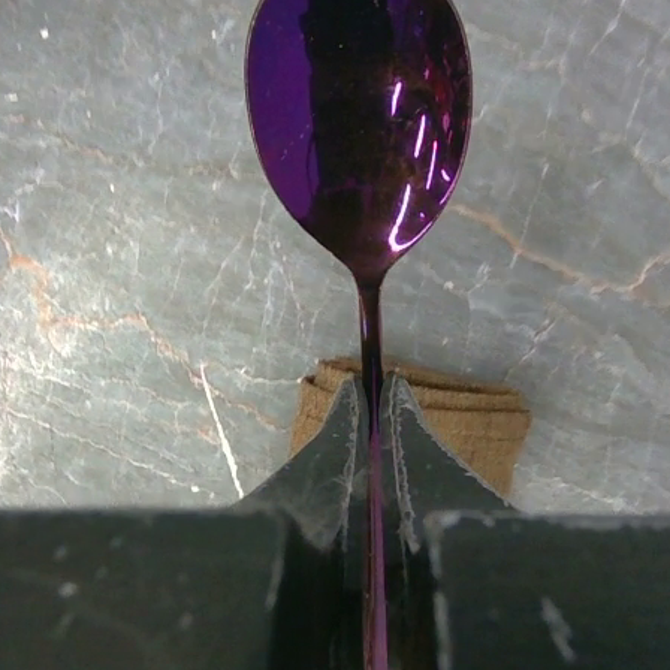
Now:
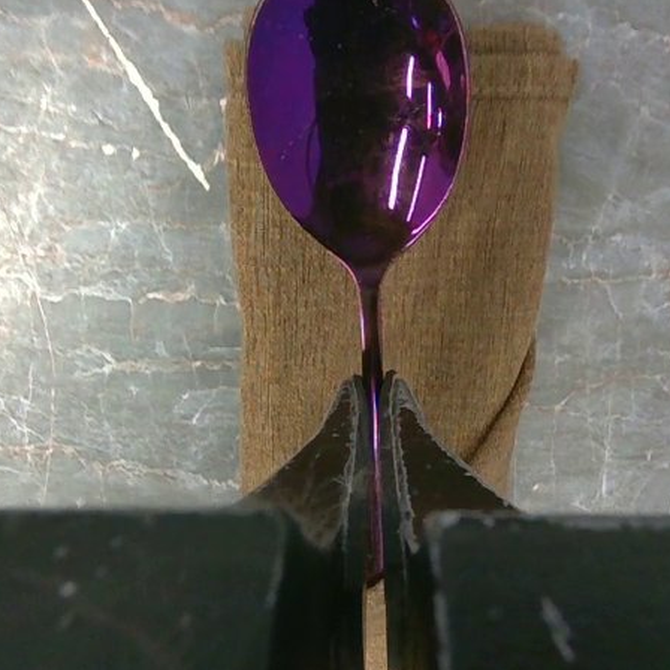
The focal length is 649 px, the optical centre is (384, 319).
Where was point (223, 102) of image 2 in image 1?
hidden
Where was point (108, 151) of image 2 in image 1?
[194, 490]
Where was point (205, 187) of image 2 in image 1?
hidden
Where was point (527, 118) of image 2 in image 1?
hidden
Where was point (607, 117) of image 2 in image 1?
hidden
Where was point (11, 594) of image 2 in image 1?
on the gripper
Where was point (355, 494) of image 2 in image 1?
on the gripper
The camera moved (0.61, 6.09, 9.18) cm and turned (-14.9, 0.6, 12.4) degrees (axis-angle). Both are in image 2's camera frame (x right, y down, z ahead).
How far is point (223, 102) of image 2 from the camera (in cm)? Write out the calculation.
Match in image 1: hidden, so can't triangulate
Depth ≈ 17.5 cm
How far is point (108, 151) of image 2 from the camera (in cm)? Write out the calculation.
Match in image 1: (194, 490)
Lens distortion: small
Without the rotation = (194, 490) rotated by (14.9, -0.6, -12.4) degrees = (216, 355)
Shift in y = 355 − 151 = 204 px
Pixels from centre = 355 − 319 = 36 px
Depth = (focal length × move down − pixels from centre × move ahead) / shift = (649 × 6.09 − 36 × 9.18) / 204 = (3952.41 − 330.48) / 204 = 3621.93 / 204 = 17.8 cm
